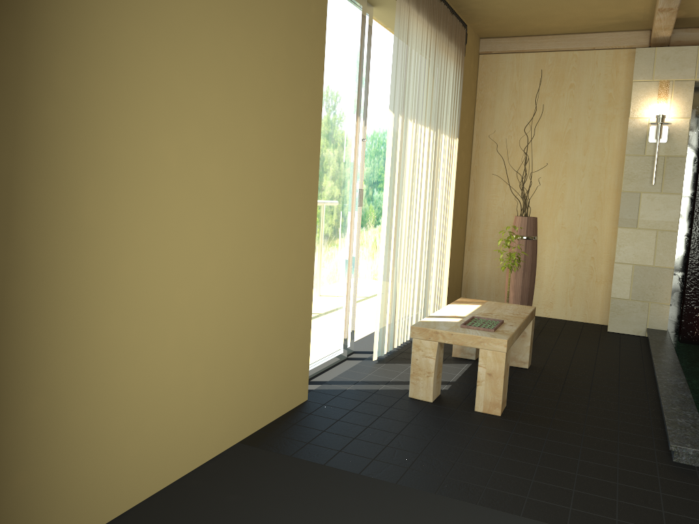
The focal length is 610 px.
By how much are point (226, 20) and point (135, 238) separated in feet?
3.01

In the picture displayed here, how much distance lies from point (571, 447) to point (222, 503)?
1594mm

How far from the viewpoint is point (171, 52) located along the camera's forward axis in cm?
202

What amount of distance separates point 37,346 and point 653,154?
494 cm

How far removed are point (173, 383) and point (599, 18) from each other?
4656 mm

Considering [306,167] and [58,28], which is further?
[306,167]

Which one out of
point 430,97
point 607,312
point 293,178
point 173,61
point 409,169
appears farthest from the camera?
point 607,312

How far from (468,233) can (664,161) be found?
1.86 m

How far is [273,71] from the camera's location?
260 centimetres

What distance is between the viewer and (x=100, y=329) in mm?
1846

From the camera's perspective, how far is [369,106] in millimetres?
7701

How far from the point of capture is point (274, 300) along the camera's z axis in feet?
9.13

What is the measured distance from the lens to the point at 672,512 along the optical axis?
222 cm

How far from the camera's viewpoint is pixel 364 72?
3948 millimetres

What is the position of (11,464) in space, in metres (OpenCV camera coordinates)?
(-0.90, 0.56, 1.61)

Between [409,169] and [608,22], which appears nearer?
[409,169]

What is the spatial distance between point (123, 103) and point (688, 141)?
4976 mm

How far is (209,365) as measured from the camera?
7.79 feet

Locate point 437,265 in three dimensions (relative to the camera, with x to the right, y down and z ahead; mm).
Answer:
(739, 104, 5102)

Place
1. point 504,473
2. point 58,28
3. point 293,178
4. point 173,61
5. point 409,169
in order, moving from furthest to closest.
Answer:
point 409,169
point 293,178
point 504,473
point 173,61
point 58,28

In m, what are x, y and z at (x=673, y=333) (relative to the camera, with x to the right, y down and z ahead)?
(2.87, 0.71, 5.36)

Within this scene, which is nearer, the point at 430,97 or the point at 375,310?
the point at 430,97

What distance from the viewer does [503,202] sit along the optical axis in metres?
5.92
